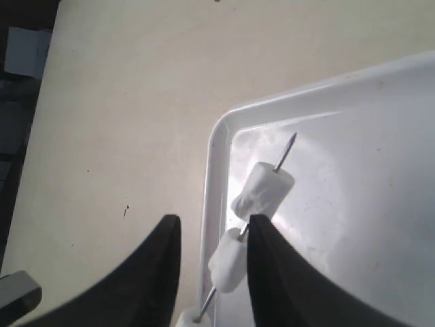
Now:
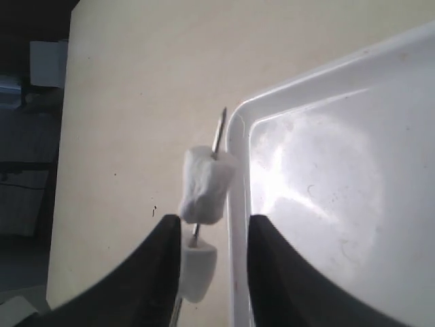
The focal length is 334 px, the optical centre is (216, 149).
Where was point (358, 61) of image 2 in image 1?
[339, 85]
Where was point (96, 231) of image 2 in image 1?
[61, 227]
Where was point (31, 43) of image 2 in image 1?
[10, 29]
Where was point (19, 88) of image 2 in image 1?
out of view
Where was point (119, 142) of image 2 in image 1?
[96, 139]
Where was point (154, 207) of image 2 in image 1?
[127, 207]
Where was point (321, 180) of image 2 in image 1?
[296, 191]
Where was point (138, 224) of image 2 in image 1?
[108, 222]
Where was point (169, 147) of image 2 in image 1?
[149, 148]
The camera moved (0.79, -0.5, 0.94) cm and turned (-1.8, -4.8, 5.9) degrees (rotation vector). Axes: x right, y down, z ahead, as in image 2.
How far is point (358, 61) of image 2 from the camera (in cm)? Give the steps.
Same point in image 1: (339, 85)
Lens distortion: small
Without the rotation = (339, 85) rotated by (1.8, 4.8, -5.9) degrees = (365, 57)
Parallax in x = 365 − 358 = 7 px, too small to triangulate
Depth by eye ≈ 17.3 cm
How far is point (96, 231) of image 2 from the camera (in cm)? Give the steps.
Same point in image 1: (61, 227)
Lens distortion: small
Without the rotation = (61, 227) rotated by (1.8, 4.8, -5.9) degrees = (103, 227)
Parallax in x = 103 − 96 = 7 px, too small to triangulate
Depth by eye ≈ 55.5 cm
